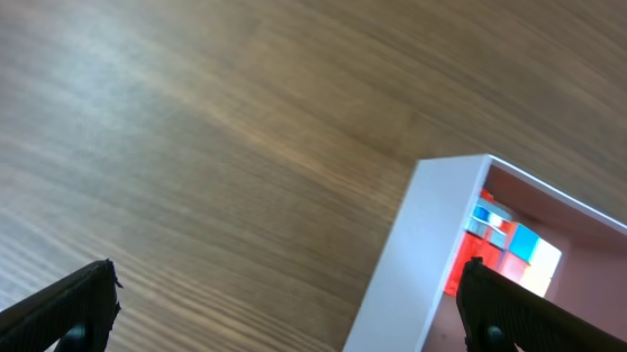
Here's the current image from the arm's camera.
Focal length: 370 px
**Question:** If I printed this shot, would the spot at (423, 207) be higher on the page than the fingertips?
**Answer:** Yes.

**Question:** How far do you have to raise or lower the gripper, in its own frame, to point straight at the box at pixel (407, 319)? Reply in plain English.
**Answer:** To line the gripper up with the box in its own frame, it must move 142 millimetres down.

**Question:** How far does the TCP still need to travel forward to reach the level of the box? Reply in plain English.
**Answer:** Moving straight along its axis, the tool tip reaches the level of the box after 102 millimetres.

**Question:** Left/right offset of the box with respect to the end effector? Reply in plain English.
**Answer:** For the fingers to line up with the box, the hand should shift 82 millimetres to the right.

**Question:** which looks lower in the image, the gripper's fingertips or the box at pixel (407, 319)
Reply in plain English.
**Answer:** In the image, the box at pixel (407, 319) appears lower than the gripper's fingertips.

